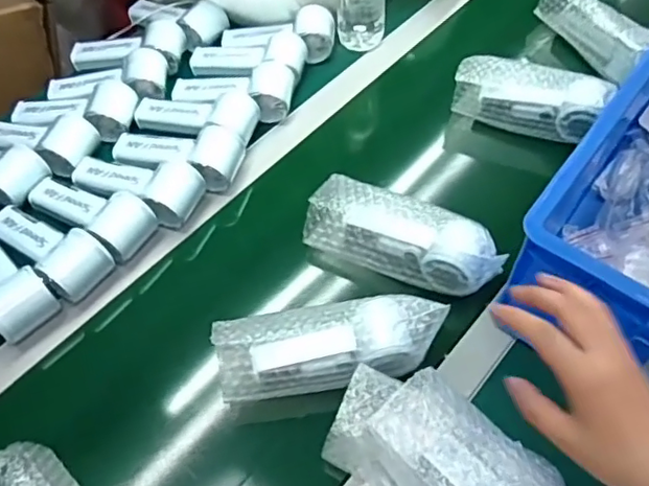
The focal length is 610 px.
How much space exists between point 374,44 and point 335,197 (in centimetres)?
32.4

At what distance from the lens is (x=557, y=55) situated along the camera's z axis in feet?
2.979

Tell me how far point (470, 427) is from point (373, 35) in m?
0.604

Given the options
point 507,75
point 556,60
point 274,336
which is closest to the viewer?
point 274,336

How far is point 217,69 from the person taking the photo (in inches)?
32.09

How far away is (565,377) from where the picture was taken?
14.24 inches

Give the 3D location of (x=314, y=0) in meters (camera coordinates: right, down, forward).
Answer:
(-0.014, -0.333, 0.827)

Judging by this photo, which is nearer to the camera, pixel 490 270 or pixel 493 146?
pixel 490 270

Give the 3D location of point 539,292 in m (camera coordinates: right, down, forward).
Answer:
(0.141, 0.032, 0.399)

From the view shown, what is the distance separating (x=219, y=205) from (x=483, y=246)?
0.305 m

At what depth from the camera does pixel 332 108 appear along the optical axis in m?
0.817

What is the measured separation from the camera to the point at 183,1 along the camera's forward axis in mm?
863

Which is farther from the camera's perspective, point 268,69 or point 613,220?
point 268,69

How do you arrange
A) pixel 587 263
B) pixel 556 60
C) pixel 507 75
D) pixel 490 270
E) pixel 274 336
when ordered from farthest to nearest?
pixel 556 60, pixel 507 75, pixel 490 270, pixel 274 336, pixel 587 263

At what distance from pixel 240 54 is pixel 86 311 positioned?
397 mm

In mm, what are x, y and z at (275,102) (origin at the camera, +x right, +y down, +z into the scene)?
(-62, -176, 760)

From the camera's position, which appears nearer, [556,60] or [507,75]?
[507,75]

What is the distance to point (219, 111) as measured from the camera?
0.731 meters

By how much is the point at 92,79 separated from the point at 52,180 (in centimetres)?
16.5

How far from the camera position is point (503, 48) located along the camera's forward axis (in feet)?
4.159

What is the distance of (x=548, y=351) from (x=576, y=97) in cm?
47.6

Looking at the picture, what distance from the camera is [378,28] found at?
0.852 m

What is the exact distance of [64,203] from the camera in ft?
2.236
